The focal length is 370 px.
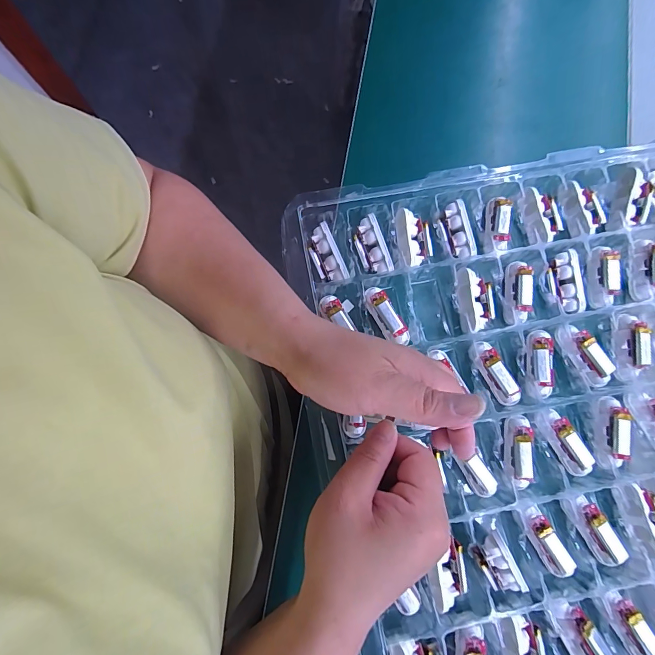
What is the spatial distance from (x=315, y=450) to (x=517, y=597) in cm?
19.8

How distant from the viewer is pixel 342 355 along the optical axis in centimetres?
21.3

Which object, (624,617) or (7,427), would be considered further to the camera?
(624,617)

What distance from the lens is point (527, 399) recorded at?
0.335 meters

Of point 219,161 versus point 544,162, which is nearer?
point 544,162

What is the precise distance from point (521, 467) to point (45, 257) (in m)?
0.352

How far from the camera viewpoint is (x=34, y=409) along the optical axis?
0.508ft

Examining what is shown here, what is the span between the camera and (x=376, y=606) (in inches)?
8.17

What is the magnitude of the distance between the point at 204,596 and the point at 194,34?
156.3 cm

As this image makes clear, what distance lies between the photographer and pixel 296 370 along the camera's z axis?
0.225 metres

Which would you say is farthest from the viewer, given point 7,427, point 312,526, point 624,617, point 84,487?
point 624,617

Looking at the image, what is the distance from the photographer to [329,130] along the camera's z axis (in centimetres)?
111.5

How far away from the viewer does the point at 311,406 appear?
1.100ft

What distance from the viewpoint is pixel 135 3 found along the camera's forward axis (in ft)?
4.169

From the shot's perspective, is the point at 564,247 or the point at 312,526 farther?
the point at 564,247

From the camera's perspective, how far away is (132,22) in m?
1.253

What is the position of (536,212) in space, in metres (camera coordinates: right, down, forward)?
(0.208, -0.115, 0.367)

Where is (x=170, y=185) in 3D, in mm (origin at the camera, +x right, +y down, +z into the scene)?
(-122, -110, 288)

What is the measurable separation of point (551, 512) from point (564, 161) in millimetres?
327

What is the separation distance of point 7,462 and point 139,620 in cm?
10.3

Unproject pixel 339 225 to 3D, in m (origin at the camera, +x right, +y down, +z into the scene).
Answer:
(0.012, -0.103, 0.371)

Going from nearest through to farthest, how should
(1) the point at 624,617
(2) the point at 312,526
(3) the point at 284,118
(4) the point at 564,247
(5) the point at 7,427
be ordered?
1. (5) the point at 7,427
2. (2) the point at 312,526
3. (1) the point at 624,617
4. (4) the point at 564,247
5. (3) the point at 284,118

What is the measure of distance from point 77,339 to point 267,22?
152.8 centimetres
